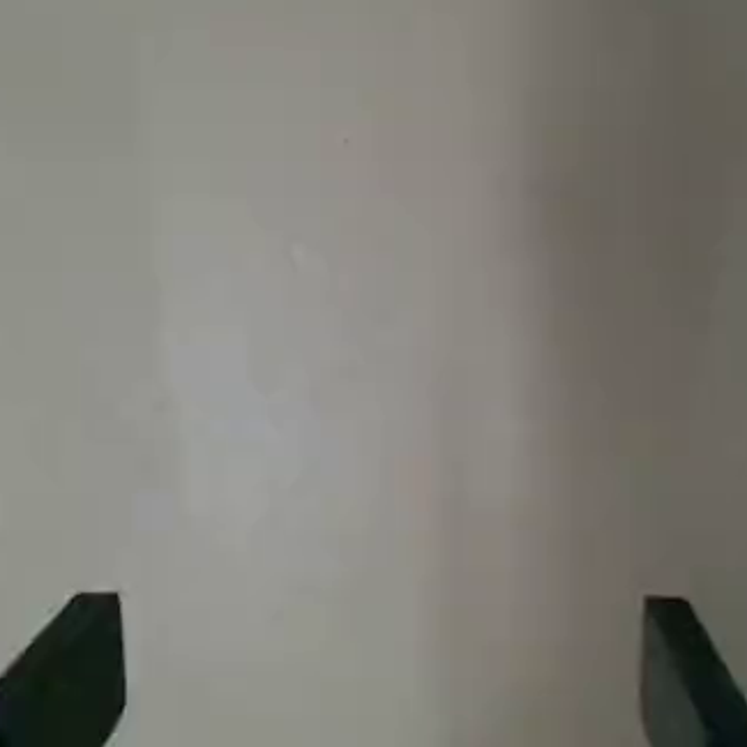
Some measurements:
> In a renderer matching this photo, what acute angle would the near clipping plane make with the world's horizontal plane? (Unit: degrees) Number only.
13
